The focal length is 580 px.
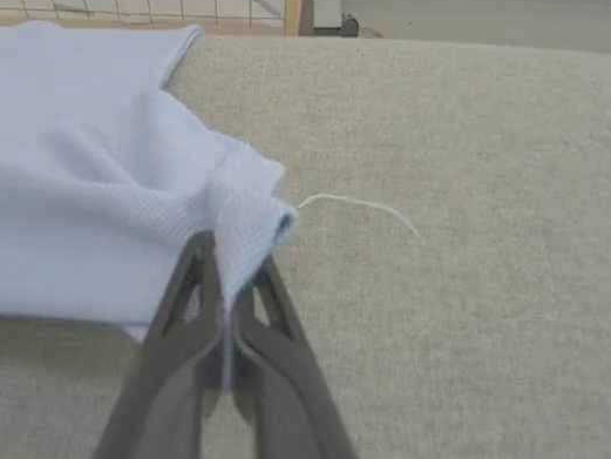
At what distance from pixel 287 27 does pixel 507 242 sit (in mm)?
676

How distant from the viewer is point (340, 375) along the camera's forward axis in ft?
0.636

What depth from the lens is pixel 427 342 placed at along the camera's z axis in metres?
0.206

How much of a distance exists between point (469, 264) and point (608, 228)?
0.208ft

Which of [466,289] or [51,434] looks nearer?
[51,434]

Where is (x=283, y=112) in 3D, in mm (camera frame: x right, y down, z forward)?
(-10, -56, 276)

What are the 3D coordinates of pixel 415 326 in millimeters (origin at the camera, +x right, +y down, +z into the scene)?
(37, 33, 209)

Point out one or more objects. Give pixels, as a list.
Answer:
- loose white thread [382, 207]

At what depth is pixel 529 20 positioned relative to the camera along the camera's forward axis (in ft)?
3.305

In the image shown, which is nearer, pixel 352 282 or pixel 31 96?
pixel 352 282

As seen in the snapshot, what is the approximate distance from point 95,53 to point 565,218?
0.767 ft

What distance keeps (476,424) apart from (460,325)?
0.110ft

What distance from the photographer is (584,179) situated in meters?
0.266

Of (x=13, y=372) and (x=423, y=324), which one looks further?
(x=423, y=324)

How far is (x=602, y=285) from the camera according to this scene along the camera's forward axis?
0.758 feet

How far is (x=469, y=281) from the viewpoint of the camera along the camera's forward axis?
0.224 metres

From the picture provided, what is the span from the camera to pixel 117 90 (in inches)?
10.35

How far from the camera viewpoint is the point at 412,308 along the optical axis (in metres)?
0.213
